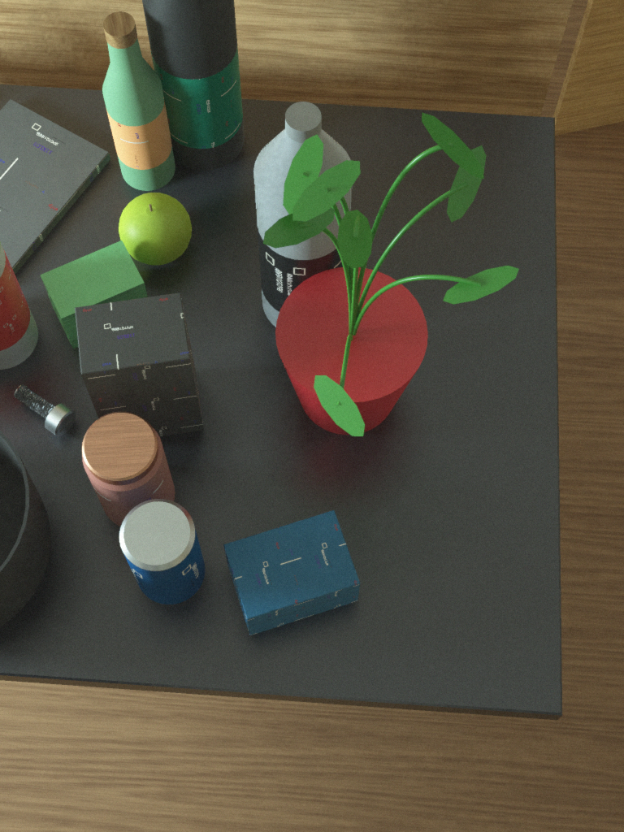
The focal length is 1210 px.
**Question:** The bolt at <52, 413>: more than 290 centimeters from the lens or not? (yes/no)
**Answer:** No

**Question:** what depth is the spot at <6, 287> at
Answer in centimeters.
**Answer:** 114.0 centimeters

**Question:** Compute the depth of the bottle at <136, 109> in camera coordinates. Answer in centimeters.
**Answer:** 120.7 centimeters

**Question:** How far off is the box at <140, 361> from whoever took this picture? Answer in centimeters.
**Answer:** 106.9 centimeters

**Question:** Measure how far the bottle at <136, 109> and the box at <140, 361> are from each other. Answer in centimeters.
**Answer:** 29.4 centimeters

**Question:** How far away does the can at <162, 551> sit from the point where this was shot? Answer in centimeters.
**Answer:** 104.3 centimeters

**Question:** Is the distance from the camera to the spot at <424, 32> greater than the distance to the spot at <123, 684>? (yes/no)
**Answer:** Yes

